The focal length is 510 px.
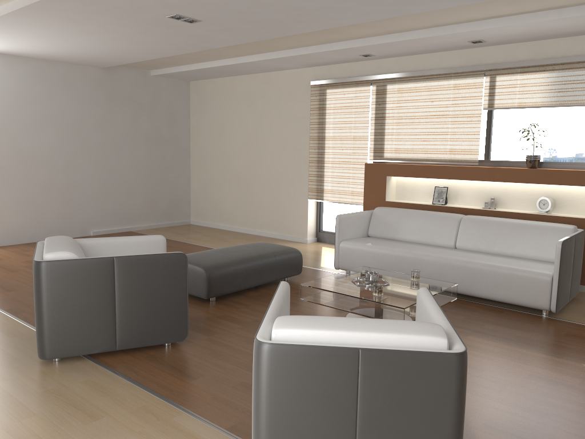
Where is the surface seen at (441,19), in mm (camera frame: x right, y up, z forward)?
(1402, 1886, 4773)

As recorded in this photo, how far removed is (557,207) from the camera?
5378 millimetres

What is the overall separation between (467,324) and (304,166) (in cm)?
391

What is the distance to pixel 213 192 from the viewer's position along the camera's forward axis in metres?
8.70

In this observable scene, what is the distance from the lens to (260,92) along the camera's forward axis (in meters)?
7.78

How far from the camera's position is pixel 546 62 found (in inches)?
203

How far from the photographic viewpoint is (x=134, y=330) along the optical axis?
325cm

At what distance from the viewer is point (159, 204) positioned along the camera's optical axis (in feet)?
28.3

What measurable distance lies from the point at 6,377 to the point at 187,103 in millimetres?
6608

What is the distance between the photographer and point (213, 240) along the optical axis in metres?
7.53

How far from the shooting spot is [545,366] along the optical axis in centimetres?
324

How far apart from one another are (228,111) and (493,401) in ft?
21.5

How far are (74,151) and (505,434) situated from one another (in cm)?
682

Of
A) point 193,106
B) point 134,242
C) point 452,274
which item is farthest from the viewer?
point 193,106

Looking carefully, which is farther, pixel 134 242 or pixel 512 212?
pixel 512 212

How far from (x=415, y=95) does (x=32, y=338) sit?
480cm

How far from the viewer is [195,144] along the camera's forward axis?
29.2 feet

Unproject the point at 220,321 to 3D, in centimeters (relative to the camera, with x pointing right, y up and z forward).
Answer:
(-57, -80, 396)

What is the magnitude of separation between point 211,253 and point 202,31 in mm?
2235

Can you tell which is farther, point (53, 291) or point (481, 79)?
point (481, 79)

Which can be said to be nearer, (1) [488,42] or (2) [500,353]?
(2) [500,353]

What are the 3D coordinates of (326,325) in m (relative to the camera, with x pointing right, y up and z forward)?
(0.12, -0.38, 1.84)

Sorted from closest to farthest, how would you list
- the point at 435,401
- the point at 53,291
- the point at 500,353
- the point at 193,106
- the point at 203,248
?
the point at 435,401 < the point at 53,291 < the point at 500,353 < the point at 203,248 < the point at 193,106
